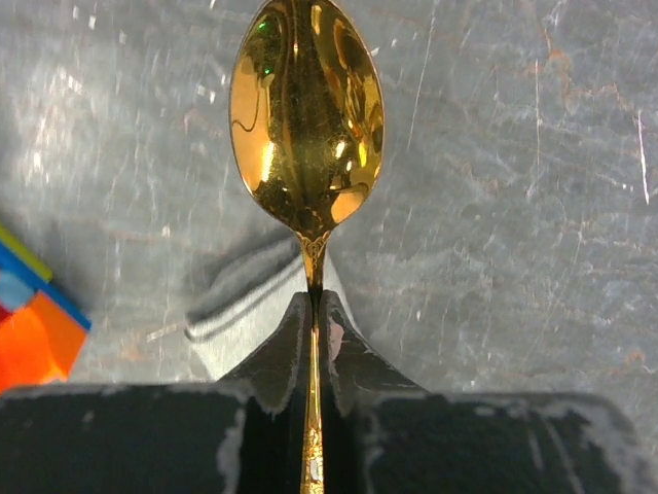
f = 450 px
- How far into the scene is point (x=389, y=262), counting from the camera? Round it.
- The camera is separated from point (x=389, y=262) by 28 cm.
- Estimate how far point (x=515, y=131) lies from point (x=268, y=68) in the physical scene. Round it.
- Point (x=515, y=131) lies at a distance from point (x=268, y=68) of about 21 cm.
- Depth of point (x=257, y=431) from the viewer? Round it.
- The distance between the lens and point (x=257, y=431) is 4 cm.
- How far off is point (x=550, y=296) from whoever took this picture? Round it.
- The depth of point (x=550, y=296) is 33 cm.
- Checking: how far is point (x=515, y=131) from my camera right now? Round it.
- Point (x=515, y=131) has a depth from the camera of 27 cm.
- When you look at this picture and think about how far things are from the camera, which would you say is nearer, point (x=519, y=115) or point (x=268, y=68)?
- From the camera's viewpoint, the closer of point (x=519, y=115) and point (x=268, y=68) is point (x=268, y=68).
